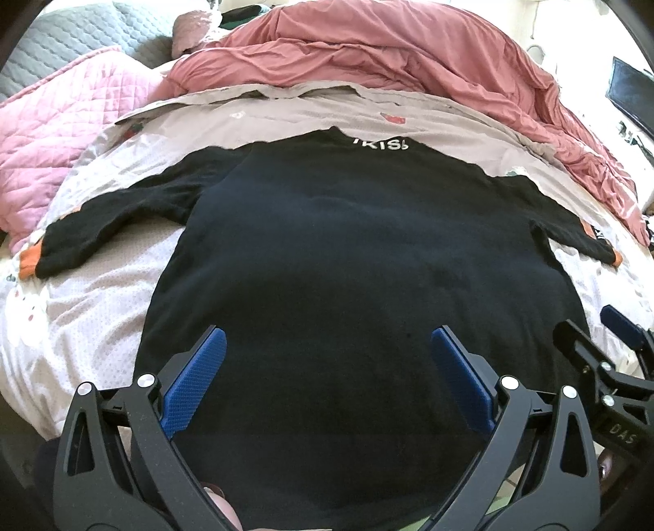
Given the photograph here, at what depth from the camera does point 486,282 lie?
7.69 inches

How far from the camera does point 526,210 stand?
282 millimetres

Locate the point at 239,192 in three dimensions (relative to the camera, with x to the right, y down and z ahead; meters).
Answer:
(-0.089, -0.070, 0.241)

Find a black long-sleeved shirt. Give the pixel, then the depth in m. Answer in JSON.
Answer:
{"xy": [348, 253], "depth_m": 0.203}

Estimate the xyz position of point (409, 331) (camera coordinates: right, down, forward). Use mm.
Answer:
(57, 49, 161)

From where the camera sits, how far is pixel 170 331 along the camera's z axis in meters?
0.142

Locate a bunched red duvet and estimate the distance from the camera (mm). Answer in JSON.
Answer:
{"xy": [388, 53], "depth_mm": 496}

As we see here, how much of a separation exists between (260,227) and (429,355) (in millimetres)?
169

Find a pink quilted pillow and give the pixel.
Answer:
(61, 135)

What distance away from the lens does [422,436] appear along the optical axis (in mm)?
117

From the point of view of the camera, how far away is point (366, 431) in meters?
0.120

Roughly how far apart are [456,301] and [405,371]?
7.4 cm

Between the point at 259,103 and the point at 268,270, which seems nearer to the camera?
the point at 268,270

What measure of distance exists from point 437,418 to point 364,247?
0.474ft

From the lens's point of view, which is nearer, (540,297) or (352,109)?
(540,297)

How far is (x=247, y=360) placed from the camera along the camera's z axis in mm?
141

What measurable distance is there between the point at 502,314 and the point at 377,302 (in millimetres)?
116

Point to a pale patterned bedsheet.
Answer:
(90, 311)

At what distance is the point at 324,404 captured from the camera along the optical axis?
0.129m

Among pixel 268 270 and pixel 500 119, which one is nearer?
pixel 268 270

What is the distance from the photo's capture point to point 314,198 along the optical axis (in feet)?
0.823
